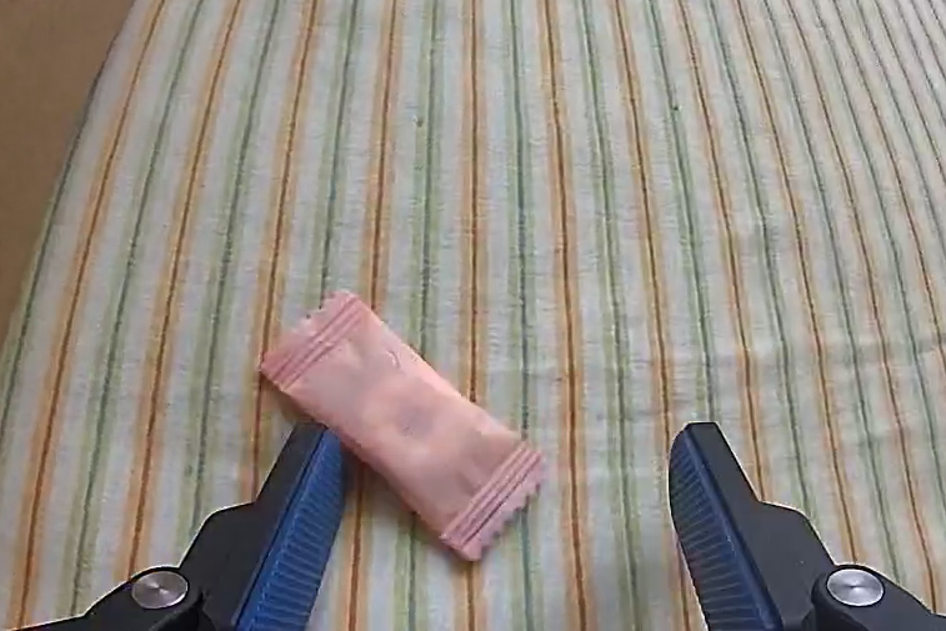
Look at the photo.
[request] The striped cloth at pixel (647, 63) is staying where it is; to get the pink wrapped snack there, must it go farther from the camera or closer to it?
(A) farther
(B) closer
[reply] (A)
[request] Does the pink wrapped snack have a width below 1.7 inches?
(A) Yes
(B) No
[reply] (A)
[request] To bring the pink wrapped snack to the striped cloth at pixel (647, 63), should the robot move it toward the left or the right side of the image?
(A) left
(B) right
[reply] (B)
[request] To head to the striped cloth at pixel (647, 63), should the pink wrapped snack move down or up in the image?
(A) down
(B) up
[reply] (B)
